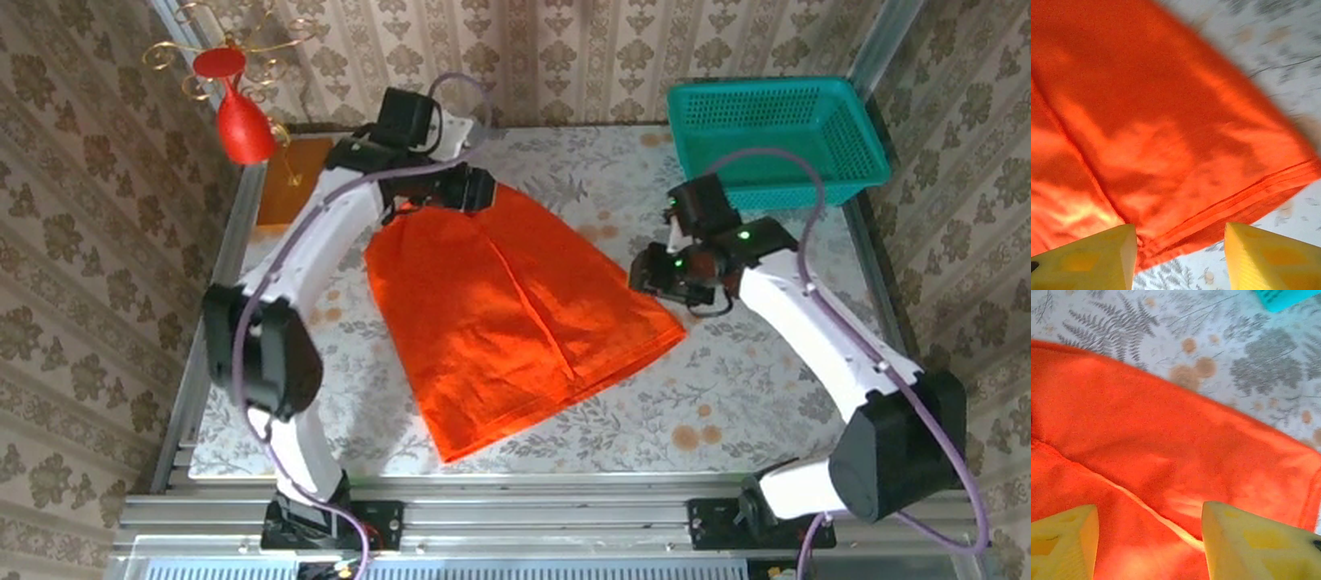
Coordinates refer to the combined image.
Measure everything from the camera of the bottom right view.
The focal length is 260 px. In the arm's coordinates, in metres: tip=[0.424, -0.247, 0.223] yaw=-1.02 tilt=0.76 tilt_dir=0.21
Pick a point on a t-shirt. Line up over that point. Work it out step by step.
T-shirt: at (1130, 421)
Going straight down, the gripper lands at: (1096, 500)
Offset right in the picture ≈ 0.036 m
Offset up in the picture ≈ 0.083 m
Picture right, in the arm's axes = (cos(yaw), sin(yaw)) = (cos(-1.02), sin(-1.02)) = (0.523, -0.852)
Picture up, in the arm's axes = (-sin(yaw), cos(yaw)) = (0.852, 0.523)
Move = offset right · picture right + offset up · picture up = 0.036 · (0.523, -0.852) + 0.083 · (0.852, 0.523) = (0.090, 0.013) m
Goal = tip + move = (0.424, -0.247) + (0.090, 0.013) = (0.514, -0.234) m
Length of the move = √(0.090² + 0.013²) = 0.091 m
Lined up before the move (within 0.02 m)? 0.091 ≥ 0.02, so no
